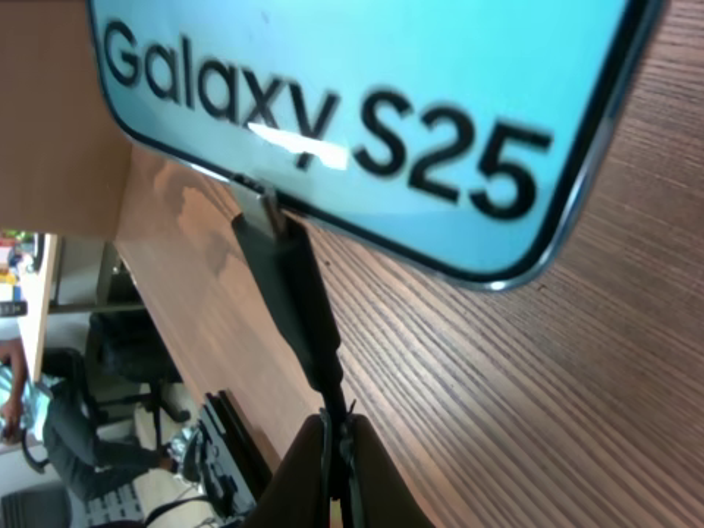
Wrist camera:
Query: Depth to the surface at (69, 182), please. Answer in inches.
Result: Approx. 25.3 in
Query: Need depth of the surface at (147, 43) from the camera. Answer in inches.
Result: Approx. 2.4 in
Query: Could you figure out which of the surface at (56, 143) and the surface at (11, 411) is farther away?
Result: The surface at (11, 411)
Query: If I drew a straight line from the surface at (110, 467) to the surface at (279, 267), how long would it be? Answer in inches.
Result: Approx. 94.7 in
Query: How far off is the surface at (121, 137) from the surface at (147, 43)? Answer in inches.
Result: Approx. 26.6 in
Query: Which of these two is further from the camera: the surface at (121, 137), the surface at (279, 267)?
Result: The surface at (121, 137)
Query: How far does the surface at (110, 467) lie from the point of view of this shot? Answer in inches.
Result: Approx. 80.4 in
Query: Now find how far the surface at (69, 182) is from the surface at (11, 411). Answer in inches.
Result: Approx. 81.0 in
